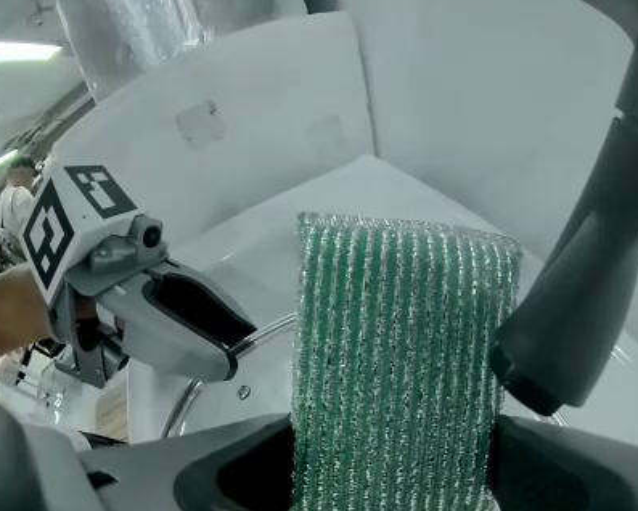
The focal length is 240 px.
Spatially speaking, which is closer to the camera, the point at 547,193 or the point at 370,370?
the point at 370,370

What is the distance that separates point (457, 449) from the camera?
0.176 feet

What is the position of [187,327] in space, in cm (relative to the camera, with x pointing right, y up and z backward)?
(-9.0, -4.4, -15.8)

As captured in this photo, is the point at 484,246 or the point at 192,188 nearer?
the point at 484,246

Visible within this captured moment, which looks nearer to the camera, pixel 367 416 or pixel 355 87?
pixel 367 416

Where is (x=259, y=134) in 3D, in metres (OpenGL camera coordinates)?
(-0.096, 0.185, -0.374)

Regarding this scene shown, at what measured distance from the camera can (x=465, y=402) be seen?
5.8 cm

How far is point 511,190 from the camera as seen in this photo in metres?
0.194

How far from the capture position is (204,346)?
0.152m

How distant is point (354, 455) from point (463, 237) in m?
0.082

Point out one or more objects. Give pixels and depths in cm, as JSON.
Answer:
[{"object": "green ribbed sponge", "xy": [396, 368], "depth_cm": 6.5}]

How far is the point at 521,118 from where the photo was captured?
15.7 centimetres

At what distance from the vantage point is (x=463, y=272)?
6.9 cm

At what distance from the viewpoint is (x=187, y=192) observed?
1.255 feet

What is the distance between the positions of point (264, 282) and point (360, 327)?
0.714 feet

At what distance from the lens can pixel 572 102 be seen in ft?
0.350

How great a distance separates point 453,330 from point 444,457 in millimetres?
44

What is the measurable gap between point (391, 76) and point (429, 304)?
0.369 meters
